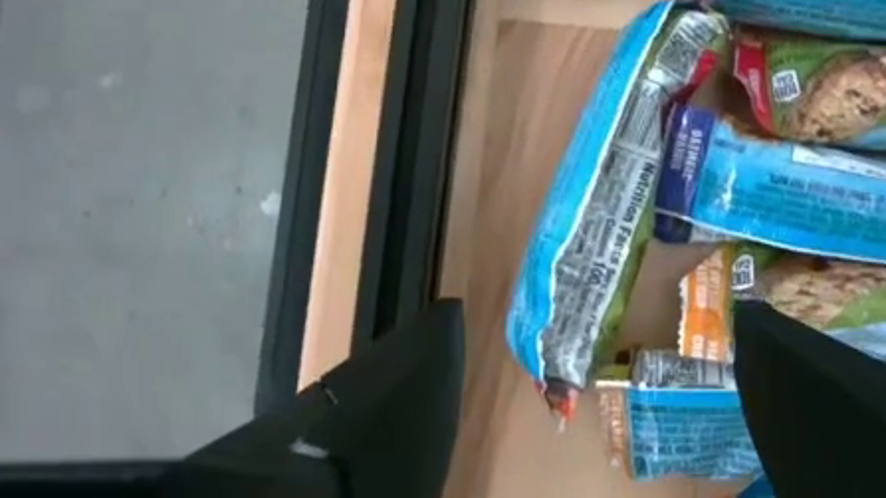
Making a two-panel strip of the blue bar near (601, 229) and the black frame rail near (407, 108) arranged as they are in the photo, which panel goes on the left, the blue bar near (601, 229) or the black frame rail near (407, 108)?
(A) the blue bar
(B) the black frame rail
(B) the black frame rail
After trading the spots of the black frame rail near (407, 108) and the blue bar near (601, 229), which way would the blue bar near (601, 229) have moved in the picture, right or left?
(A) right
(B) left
(B) left
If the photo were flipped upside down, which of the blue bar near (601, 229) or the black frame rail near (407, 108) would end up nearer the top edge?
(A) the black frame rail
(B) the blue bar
(B) the blue bar
